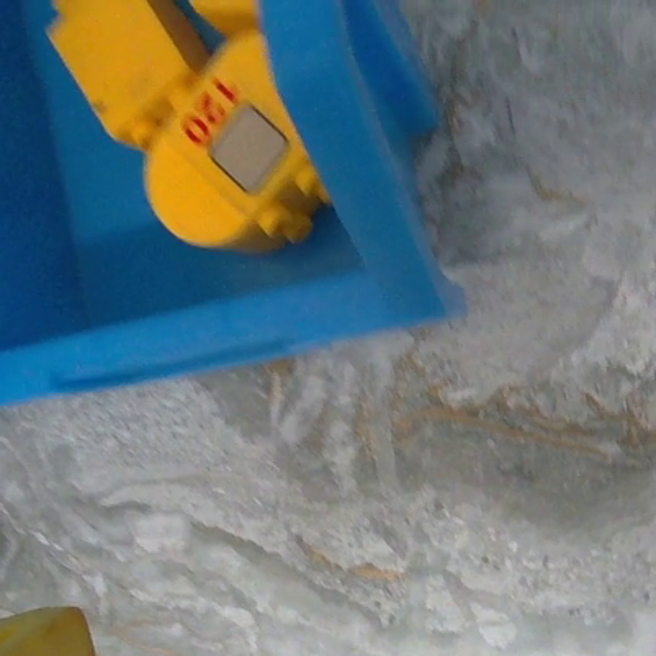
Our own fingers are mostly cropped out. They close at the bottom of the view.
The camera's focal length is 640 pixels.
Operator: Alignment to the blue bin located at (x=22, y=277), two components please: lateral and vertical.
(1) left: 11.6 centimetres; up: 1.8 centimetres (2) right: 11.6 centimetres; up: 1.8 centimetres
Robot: 1
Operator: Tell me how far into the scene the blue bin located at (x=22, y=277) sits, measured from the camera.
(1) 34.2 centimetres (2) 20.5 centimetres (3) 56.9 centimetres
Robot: 2
